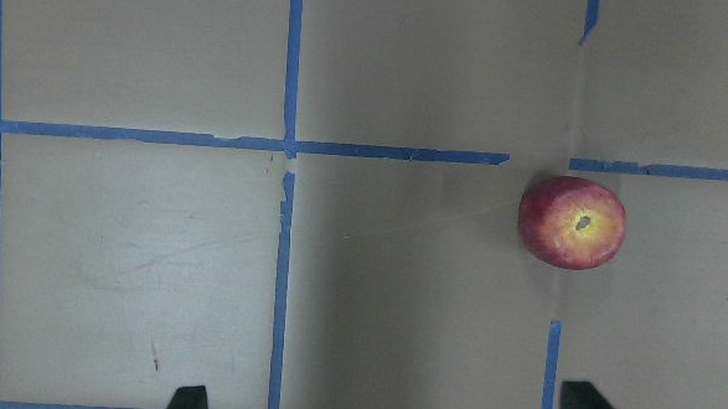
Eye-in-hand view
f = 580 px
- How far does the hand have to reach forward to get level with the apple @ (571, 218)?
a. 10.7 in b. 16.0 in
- a.
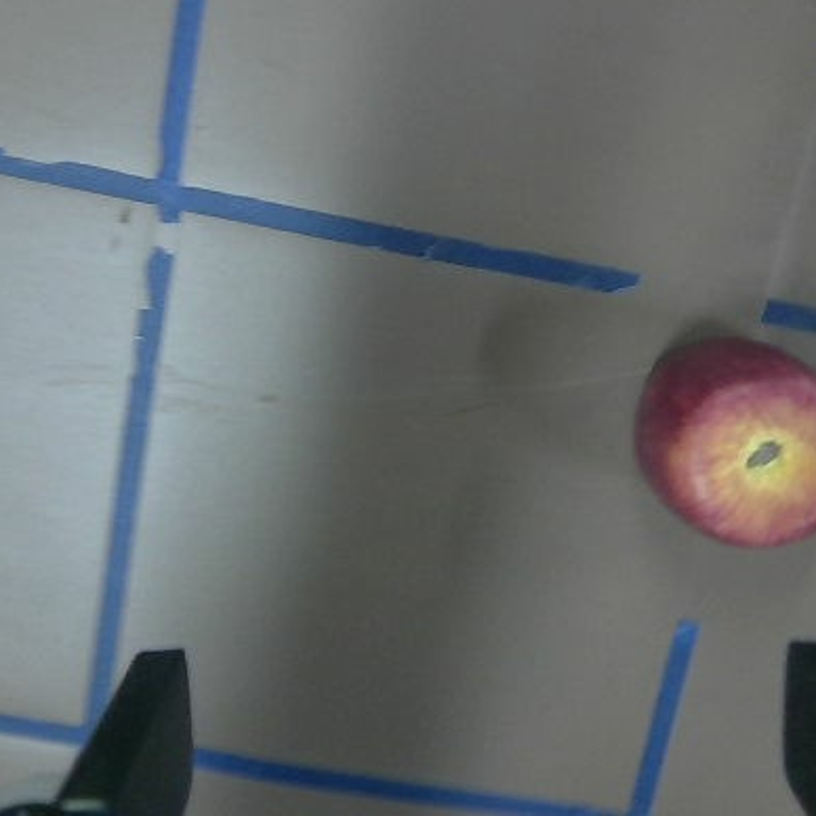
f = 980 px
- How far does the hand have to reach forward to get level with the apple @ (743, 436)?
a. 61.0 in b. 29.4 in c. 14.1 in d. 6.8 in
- d.
